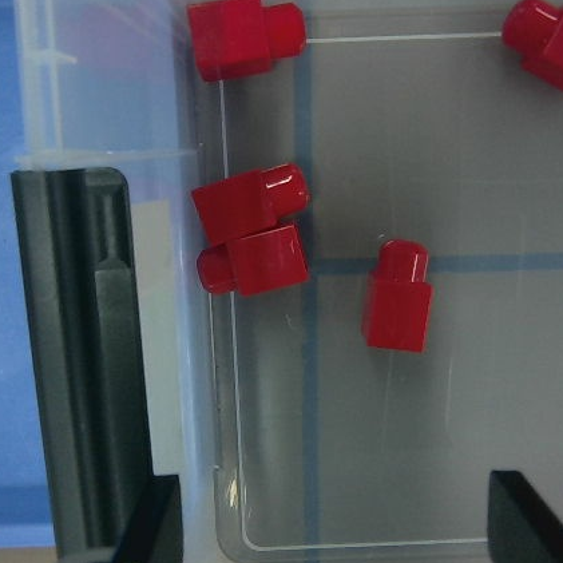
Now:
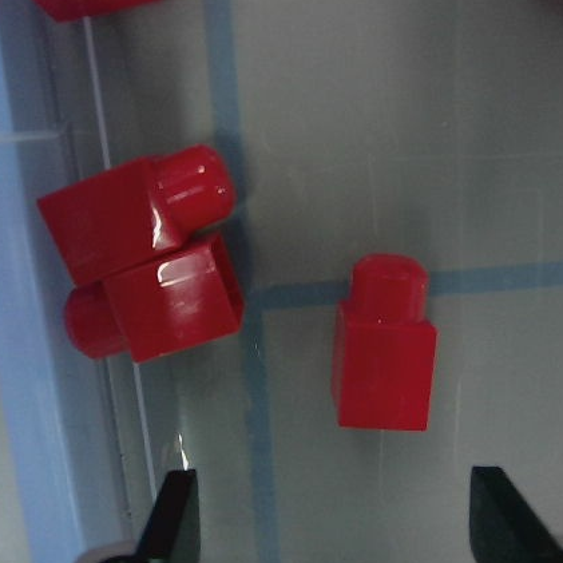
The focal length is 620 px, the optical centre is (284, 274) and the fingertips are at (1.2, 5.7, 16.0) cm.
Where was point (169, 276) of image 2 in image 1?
[268, 242]
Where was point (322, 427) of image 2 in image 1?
[353, 354]
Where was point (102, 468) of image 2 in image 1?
[205, 374]
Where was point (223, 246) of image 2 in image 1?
[299, 229]
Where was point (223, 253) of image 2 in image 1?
[299, 232]
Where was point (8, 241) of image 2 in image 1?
[170, 216]
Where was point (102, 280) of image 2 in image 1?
[225, 242]
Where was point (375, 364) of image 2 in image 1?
[392, 306]
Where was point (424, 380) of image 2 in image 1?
[422, 318]
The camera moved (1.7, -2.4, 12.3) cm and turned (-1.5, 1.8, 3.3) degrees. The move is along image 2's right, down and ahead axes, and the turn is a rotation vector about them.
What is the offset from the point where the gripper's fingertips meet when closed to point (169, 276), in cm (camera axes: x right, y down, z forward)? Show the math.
In image 1: (268, 242)
Lens distortion: small
Corrected for the turn = (268, 242) rotated by (1.5, -1.8, -3.3) degrees = (246, 227)
Disparity in x = 246 − 169 = 77 px
Pixels from centre = 246 − 284 = -38 px
Depth = (focal length × move right − pixels from centre × move ahead) ÷ disparity = (620 × 1.7 − (-38) × 12.3) ÷ 77 = (1054 − (-467.4)) ÷ 77 = 1521.4 ÷ 77 = 19.8 cm
Right of the camera = (x − centre x) × depth ÷ focal length = (169 − 284) × 19.8 ÷ 620 = -3.7 cm
Down from the camera = (y − centre y) × depth ÷ focal length = (276 − 274) × 19.8 ÷ 620 = 0.1 cm
From the fingertips = (right, down, depth) − fingertips = (-3.7, 0.1, 19.8) − (1.2, 5.7, 16.0) = (-4.9, -5.6, 3.8) cm
Between the fingers? no
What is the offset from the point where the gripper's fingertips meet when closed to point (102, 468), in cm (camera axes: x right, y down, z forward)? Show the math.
In image 1: (205, 374)
Lens distortion: small
Corrected for the turn = (205, 374) rotated by (1.5, -1.8, -3.3) degrees = (191, 363)
Disparity in y = 363 − 468 = -105 px
Pixels from centre = 363 − 274 = 89 px
Depth = (focal length × move down − pixels from centre × move ahead) ÷ disparity = (620 × (-2.4) − 89 × 12.3) ÷ (-105) = (-1488 − 1094.7) ÷ (-105) = -2582.7 ÷ (-105) = 24.6 cm
Right of the camera = (x − centre x) × depth ÷ focal length = (102 − 284) × 24.6 ÷ 620 = -7.2 cm
Down from the camera = (y − centre y) × depth ÷ focal length = (468 − 274) × 24.6 ÷ 620 = 7.7 cm
From the fingertips = (right, down, depth) − fingertips = (-7.2, 7.7, 24.6) − (1.2, 5.7, 16.0) = (-8.4, 2.0, 8.6) cm
Between the fingers? no
